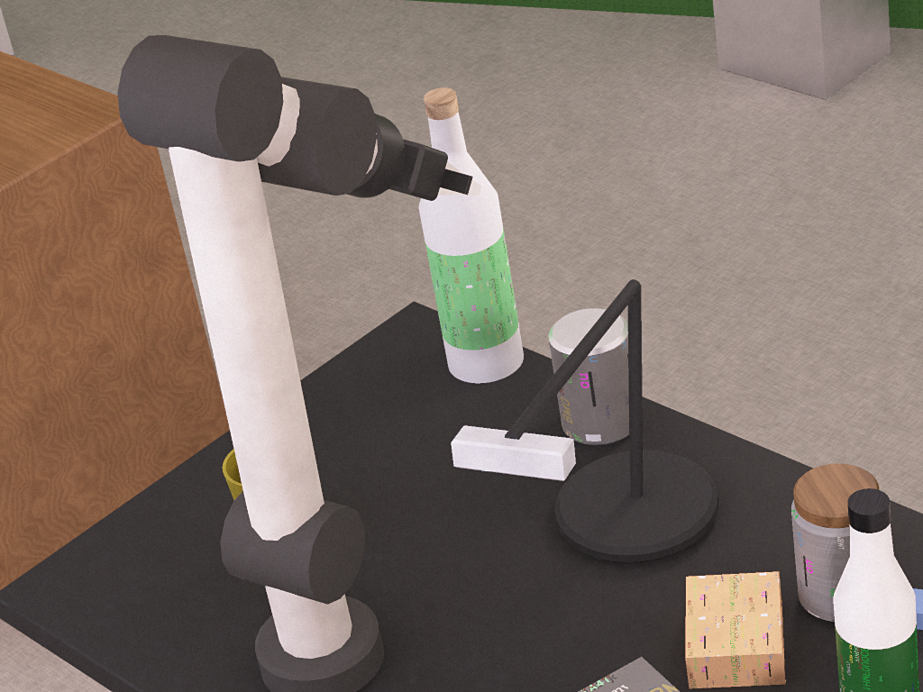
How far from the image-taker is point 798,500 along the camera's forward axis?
179.0 centimetres

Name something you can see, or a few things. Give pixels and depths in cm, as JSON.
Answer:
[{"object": "can", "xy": [595, 380], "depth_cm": 203.0}]

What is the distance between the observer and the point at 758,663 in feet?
5.82

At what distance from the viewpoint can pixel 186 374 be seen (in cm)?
340.0

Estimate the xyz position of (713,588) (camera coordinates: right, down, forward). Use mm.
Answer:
(208, 201, 1839)

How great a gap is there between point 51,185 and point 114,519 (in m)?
1.10

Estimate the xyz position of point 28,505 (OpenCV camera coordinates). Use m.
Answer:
(-0.632, 0.232, 3.251)

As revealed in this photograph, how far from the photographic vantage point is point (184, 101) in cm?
155.5

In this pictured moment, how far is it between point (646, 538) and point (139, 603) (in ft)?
1.50

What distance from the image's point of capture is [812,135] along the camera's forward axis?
4.05 m

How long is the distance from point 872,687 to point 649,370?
6.178 feet

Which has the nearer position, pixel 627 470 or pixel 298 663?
pixel 298 663

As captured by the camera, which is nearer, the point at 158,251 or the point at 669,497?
the point at 669,497

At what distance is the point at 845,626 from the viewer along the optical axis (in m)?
1.64

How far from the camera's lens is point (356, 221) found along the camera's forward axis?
4043 mm

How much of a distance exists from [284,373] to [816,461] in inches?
67.81

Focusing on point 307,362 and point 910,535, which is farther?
point 307,362

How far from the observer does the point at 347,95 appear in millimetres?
1644
